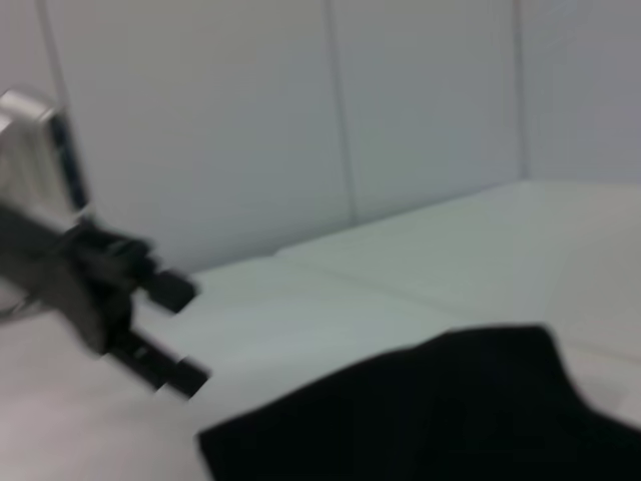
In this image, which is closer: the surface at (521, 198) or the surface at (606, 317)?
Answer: The surface at (606, 317).
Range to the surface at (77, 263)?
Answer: About 355 millimetres.
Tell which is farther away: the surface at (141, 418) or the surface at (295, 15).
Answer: The surface at (295, 15).
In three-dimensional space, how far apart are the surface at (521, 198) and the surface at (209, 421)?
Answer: About 758 millimetres.
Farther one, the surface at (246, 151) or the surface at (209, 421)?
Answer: The surface at (246, 151).
